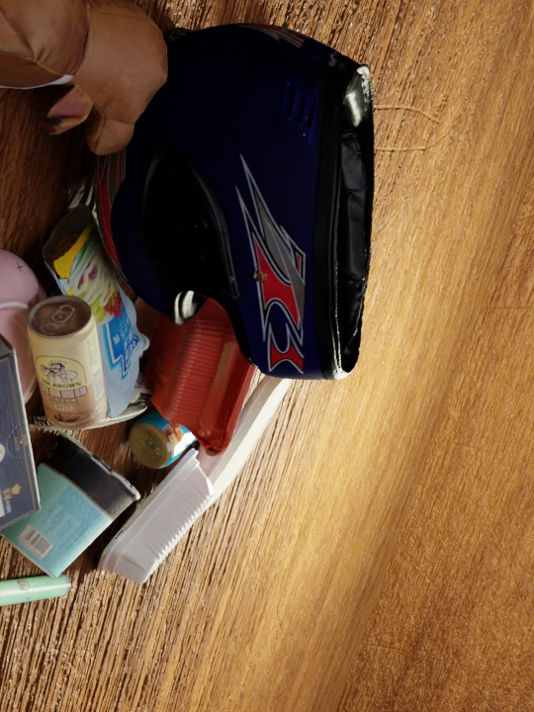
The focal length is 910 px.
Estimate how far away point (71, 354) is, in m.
0.768
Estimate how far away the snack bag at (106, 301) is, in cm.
86.3
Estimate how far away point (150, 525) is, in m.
1.099
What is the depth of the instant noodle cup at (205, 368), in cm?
99.8
